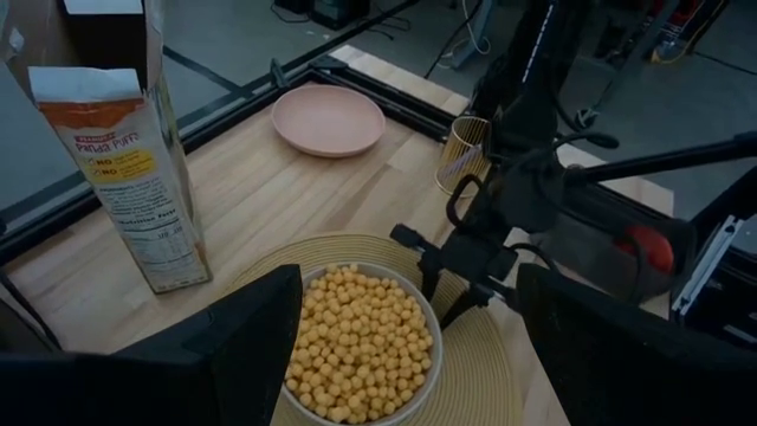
What is the current distance between the fingertips and the pale grey bowl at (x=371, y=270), in centimetres? Leave out the unit.
32.5

